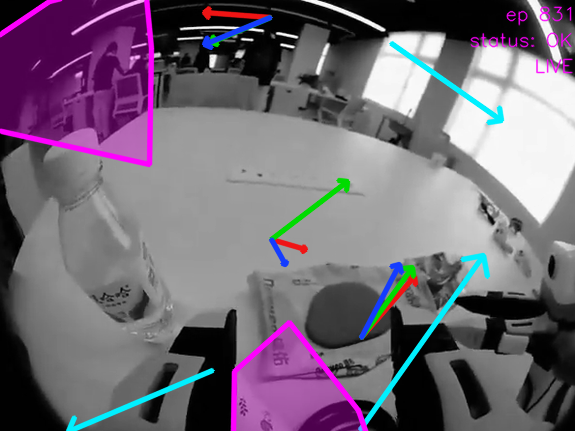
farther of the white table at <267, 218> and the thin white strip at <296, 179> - The thin white strip.
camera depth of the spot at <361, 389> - 0.14 metres.
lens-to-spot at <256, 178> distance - 0.39 metres.
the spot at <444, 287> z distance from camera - 0.25 metres.
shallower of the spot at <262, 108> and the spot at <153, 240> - The spot at <153, 240>.
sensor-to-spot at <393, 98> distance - 2.84 metres.
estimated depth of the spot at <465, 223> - 0.49 metres.
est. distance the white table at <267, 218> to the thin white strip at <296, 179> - 0.14 metres.
